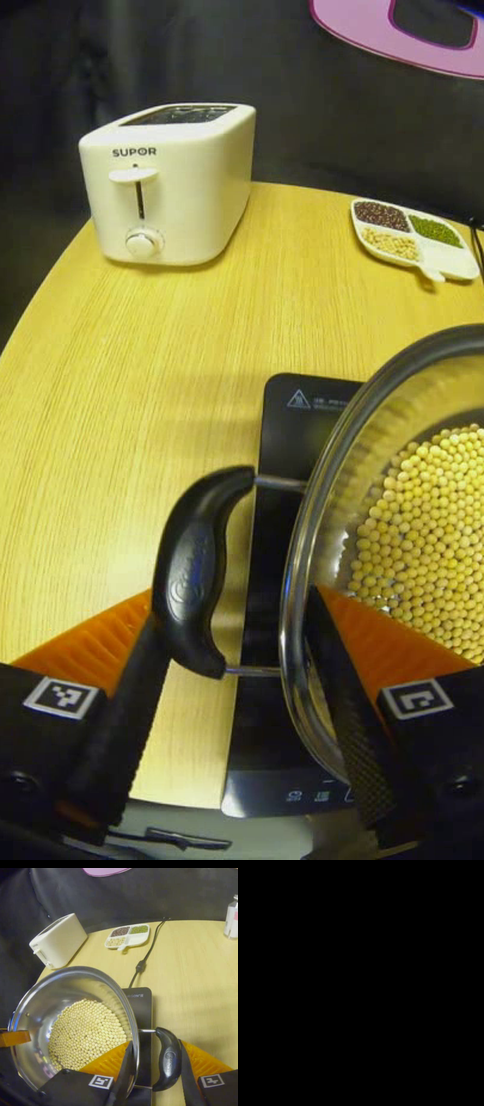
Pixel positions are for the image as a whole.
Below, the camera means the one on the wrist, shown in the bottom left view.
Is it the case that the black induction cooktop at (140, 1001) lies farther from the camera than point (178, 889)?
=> no
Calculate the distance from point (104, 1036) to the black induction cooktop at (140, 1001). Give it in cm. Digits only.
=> 9.6
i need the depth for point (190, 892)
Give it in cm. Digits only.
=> 35.5
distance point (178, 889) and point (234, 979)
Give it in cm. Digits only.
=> 45.3
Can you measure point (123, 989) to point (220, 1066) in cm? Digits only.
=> 22.8
